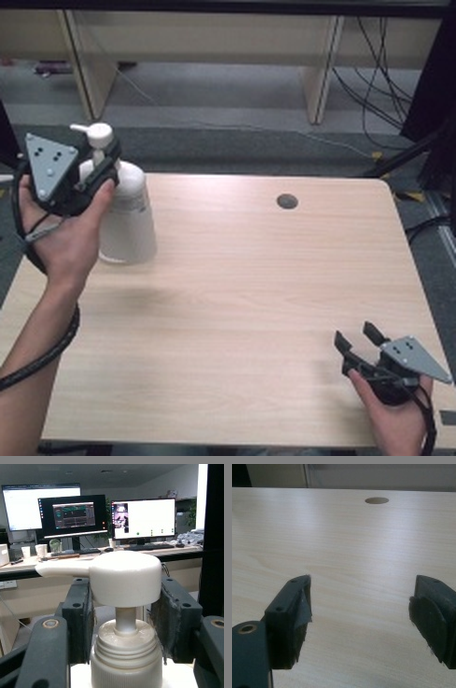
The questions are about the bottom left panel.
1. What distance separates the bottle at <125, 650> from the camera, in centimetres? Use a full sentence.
From the lens, the bottle at <125, 650> is about 8 centimetres away.
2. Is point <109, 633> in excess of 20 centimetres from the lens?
Nope.
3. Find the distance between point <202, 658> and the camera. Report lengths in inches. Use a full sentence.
The camera sees point <202, 658> at a depth of 3 inches.
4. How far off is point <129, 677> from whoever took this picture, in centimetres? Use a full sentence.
The depth of point <129, 677> is 8 centimetres.
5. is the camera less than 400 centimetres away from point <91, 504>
Yep.
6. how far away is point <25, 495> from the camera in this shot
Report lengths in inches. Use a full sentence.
From the lens, point <25, 495> is about 140 inches away.
